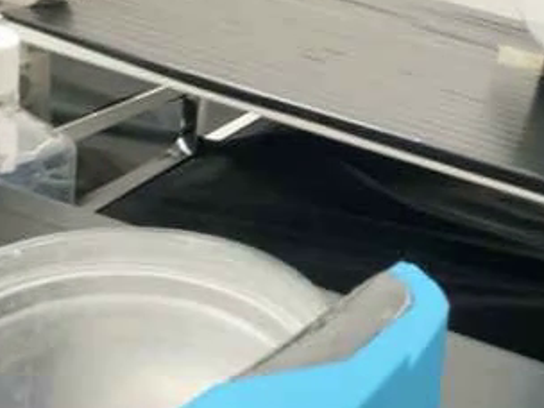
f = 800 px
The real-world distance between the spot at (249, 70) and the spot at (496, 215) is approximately 454 mm.
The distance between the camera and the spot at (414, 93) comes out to 529 mm.
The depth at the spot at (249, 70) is 501 mm.
